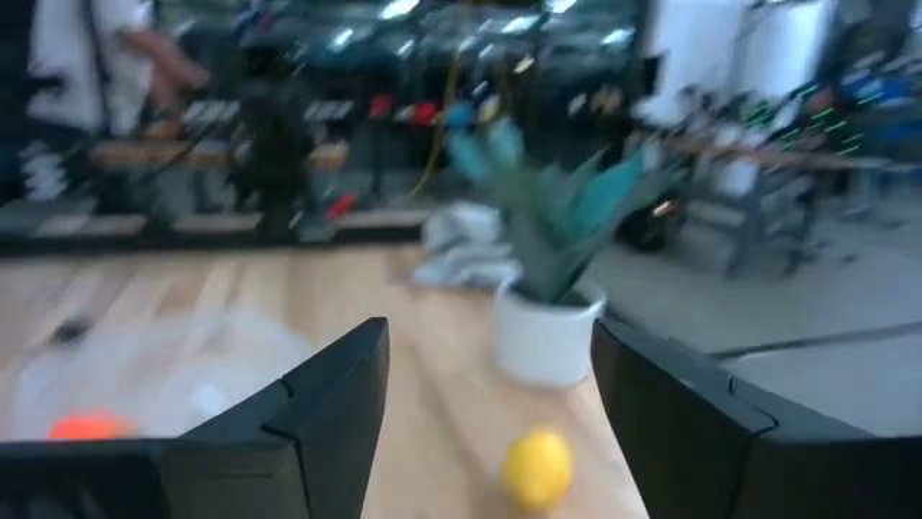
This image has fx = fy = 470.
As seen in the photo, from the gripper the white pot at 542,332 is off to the right.
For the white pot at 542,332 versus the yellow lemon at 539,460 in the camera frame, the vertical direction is up.
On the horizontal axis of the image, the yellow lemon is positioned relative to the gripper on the right.
